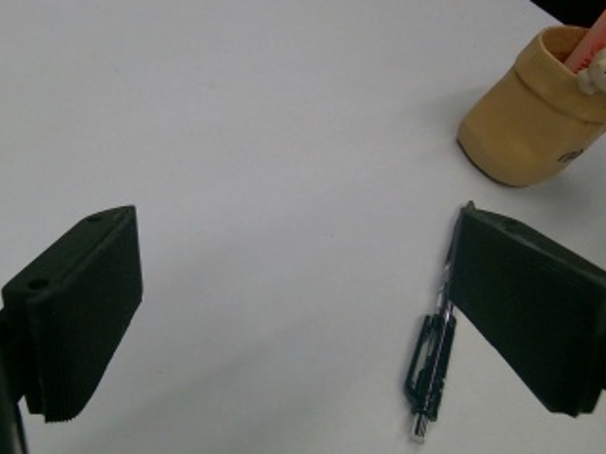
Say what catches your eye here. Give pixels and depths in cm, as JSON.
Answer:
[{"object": "pen", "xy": [434, 364], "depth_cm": 19.2}]

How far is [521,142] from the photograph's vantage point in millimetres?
264

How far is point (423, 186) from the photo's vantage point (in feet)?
0.88

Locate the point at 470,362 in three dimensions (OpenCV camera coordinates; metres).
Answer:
(0.081, 0.066, 0.208)

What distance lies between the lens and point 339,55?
0.33 meters

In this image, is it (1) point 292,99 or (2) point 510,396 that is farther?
(1) point 292,99

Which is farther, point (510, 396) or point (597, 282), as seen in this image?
point (510, 396)

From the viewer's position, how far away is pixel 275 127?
0.865ft

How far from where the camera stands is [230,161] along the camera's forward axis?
23.7cm

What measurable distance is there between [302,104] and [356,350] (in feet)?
0.56

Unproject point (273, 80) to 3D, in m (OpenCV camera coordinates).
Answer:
(-0.021, -0.104, 0.290)

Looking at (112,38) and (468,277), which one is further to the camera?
(112,38)

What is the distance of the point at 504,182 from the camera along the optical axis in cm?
28.5

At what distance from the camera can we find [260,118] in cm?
26.4

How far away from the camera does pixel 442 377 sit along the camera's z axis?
0.623 ft

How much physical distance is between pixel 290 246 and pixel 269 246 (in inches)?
0.44

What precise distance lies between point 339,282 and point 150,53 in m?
0.20

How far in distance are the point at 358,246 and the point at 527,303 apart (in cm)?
14.3
